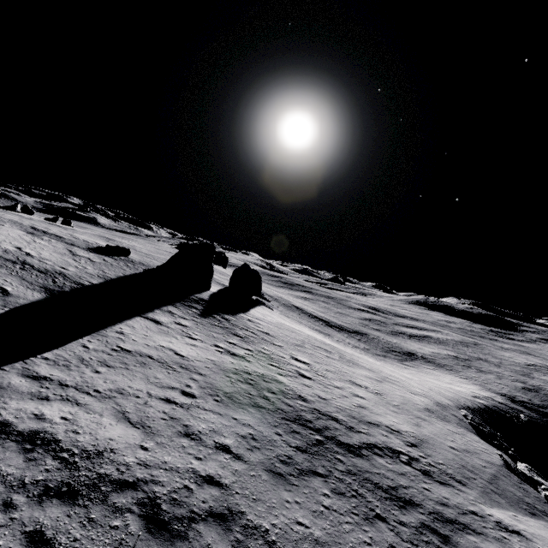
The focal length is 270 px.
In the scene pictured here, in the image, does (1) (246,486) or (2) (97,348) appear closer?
(1) (246,486)

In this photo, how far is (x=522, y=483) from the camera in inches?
567

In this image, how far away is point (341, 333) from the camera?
2781 inches

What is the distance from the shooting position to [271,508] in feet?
26.7

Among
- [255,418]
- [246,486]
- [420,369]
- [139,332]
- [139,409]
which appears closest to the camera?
[246,486]

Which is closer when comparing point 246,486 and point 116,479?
point 116,479

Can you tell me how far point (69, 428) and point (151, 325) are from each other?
10.7 meters

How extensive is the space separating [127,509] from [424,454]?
532 inches

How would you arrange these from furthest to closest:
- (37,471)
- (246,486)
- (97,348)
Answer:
1. (97,348)
2. (246,486)
3. (37,471)

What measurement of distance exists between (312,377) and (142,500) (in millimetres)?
13301

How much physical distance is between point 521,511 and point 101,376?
1928 cm

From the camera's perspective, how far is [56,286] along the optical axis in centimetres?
2000

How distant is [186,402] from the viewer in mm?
11836

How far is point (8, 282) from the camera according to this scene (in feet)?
57.8

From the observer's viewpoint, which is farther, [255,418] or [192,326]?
[192,326]

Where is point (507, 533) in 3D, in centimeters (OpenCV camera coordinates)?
(858, 952, 1007)

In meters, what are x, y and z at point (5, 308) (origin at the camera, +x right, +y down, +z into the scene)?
(-14.39, 1.86, 14.69)

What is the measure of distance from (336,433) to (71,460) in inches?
412

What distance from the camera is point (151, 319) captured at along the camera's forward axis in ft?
66.5

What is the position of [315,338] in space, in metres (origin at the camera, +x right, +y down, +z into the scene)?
(5.72, 8.91, 37.75)

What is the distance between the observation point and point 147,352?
15148 millimetres

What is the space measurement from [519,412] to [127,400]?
6260cm

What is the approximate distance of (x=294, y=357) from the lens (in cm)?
2214
